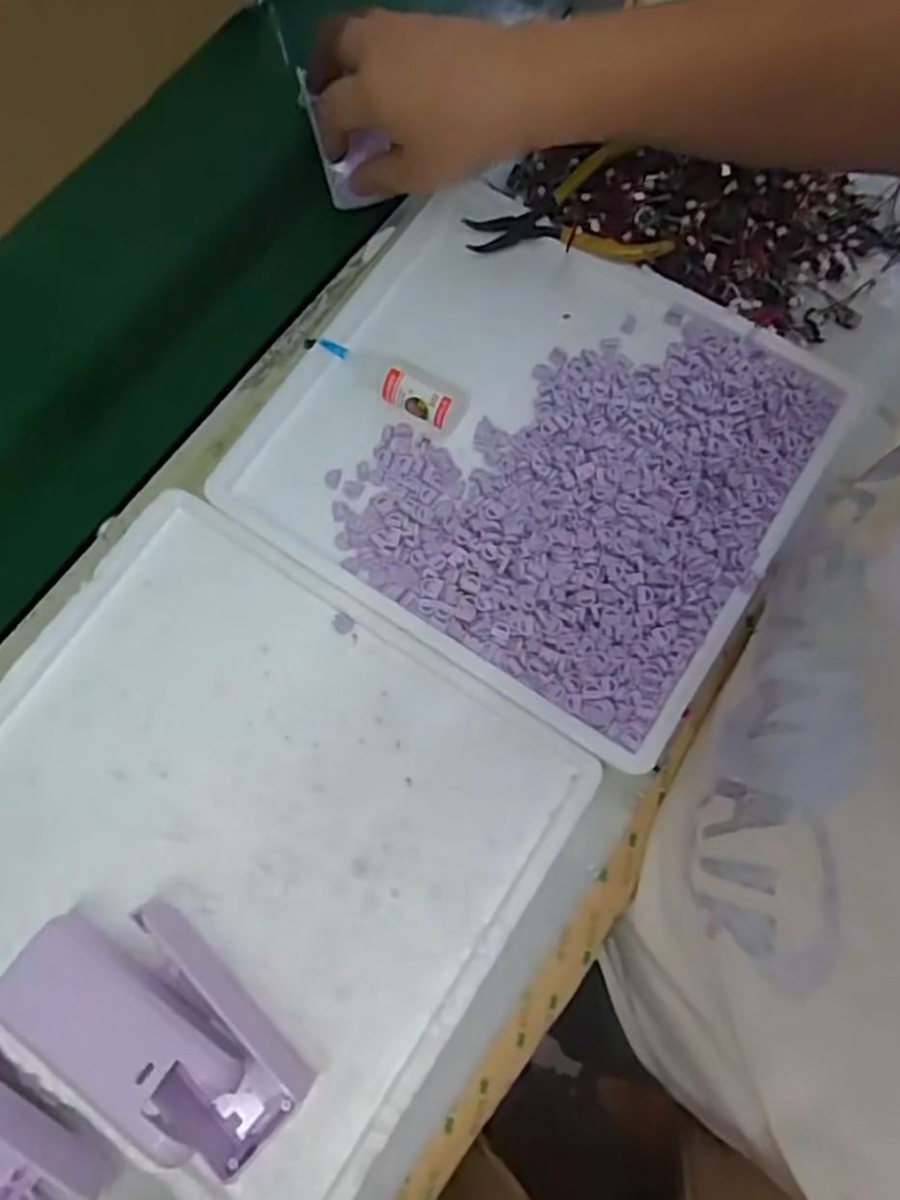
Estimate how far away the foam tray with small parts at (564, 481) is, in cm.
39.3
